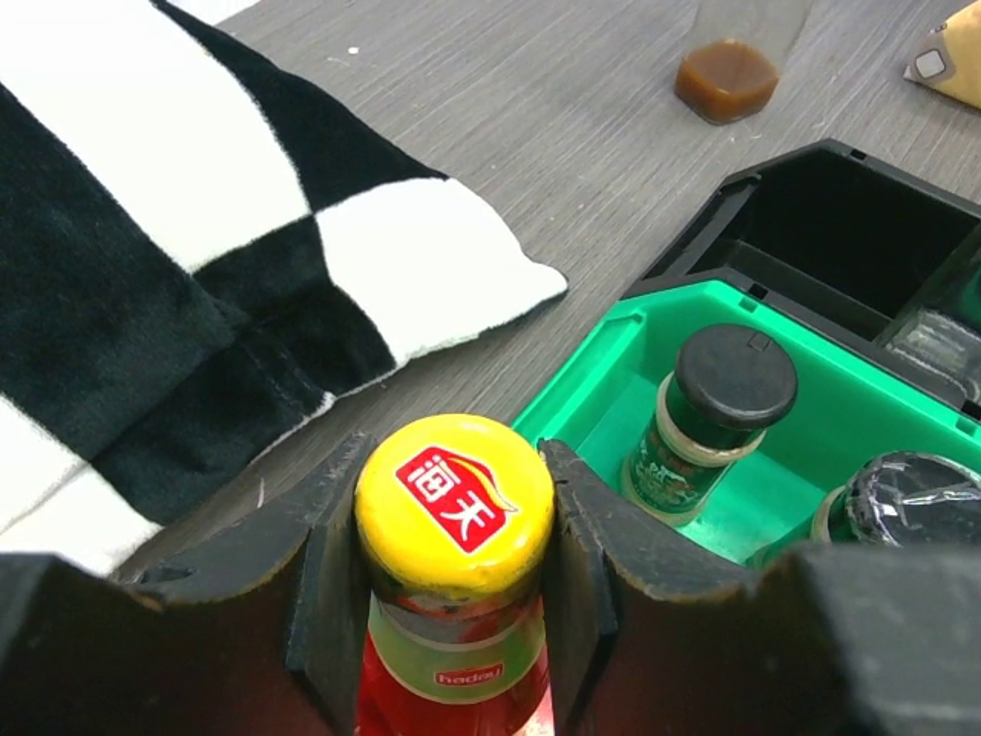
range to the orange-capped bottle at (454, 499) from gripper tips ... 44 mm
